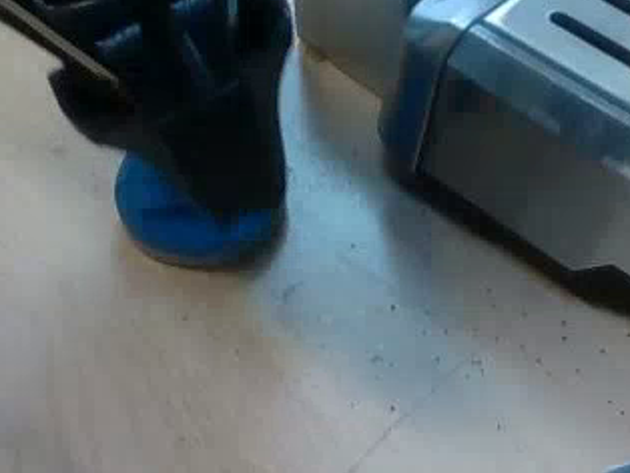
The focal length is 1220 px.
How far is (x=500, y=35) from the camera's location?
330 millimetres

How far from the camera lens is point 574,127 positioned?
0.312m

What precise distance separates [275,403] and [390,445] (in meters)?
0.033

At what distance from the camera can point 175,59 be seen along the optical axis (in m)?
0.247

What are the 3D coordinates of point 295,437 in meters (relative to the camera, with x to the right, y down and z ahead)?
(-0.005, 0.053, 0.320)

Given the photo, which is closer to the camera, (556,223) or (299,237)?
(556,223)

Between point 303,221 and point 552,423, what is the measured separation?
97mm

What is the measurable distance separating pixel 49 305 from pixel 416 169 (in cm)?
11.3

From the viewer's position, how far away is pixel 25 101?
40.5cm

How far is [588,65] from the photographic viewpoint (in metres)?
0.321

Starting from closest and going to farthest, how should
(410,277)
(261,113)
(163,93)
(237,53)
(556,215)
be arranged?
1. (163,93)
2. (237,53)
3. (261,113)
4. (556,215)
5. (410,277)

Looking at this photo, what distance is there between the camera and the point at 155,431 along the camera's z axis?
323 millimetres

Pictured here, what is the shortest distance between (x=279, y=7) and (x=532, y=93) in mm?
77

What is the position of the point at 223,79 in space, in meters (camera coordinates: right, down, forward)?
(-0.019, -0.032, 0.249)

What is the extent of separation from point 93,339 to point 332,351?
0.067m

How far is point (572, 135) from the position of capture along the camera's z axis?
312 mm

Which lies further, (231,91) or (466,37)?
(466,37)

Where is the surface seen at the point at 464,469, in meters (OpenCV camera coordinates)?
(0.038, 0.060, 0.312)

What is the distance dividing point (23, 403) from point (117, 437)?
29mm

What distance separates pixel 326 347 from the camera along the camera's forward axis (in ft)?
1.107

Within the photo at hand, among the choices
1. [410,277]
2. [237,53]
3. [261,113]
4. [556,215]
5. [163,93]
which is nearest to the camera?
[163,93]

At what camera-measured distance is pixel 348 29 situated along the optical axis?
388 mm

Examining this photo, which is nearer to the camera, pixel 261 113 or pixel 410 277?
pixel 261 113
